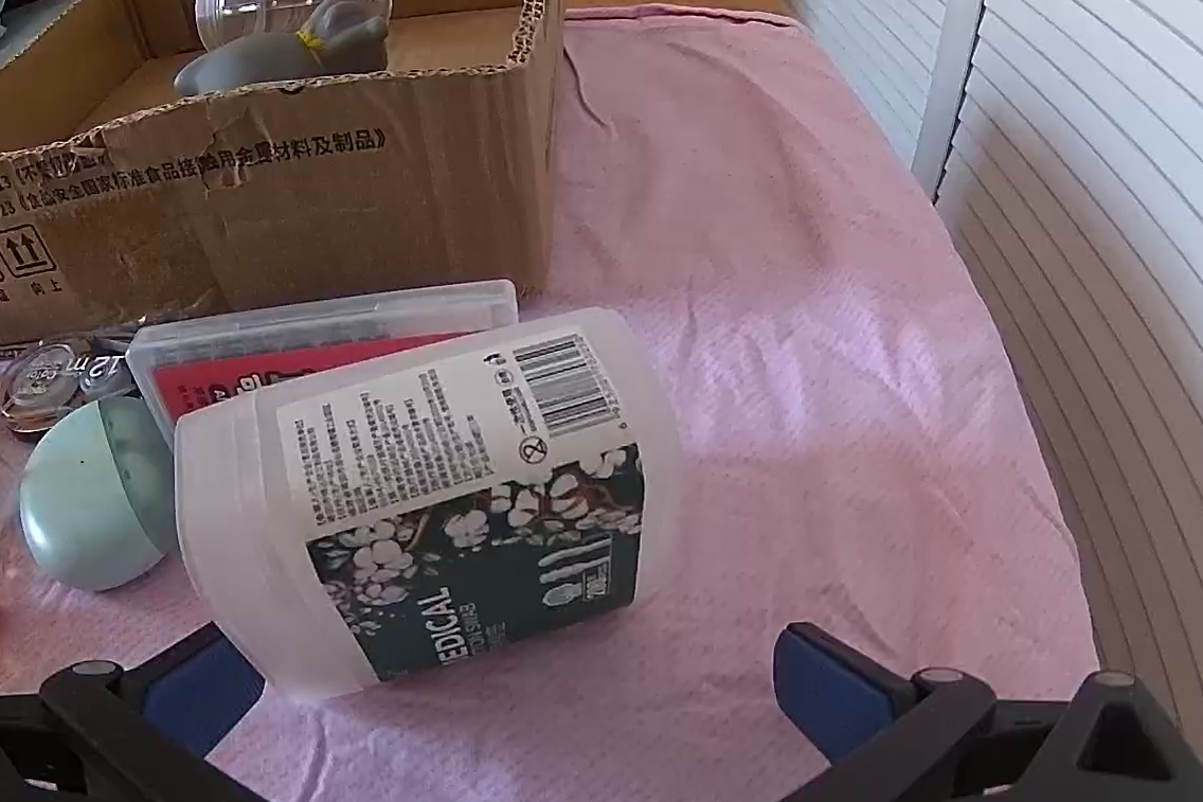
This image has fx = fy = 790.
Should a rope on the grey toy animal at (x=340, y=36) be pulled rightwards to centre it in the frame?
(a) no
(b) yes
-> b
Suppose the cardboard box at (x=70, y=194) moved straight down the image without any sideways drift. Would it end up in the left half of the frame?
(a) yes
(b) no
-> a
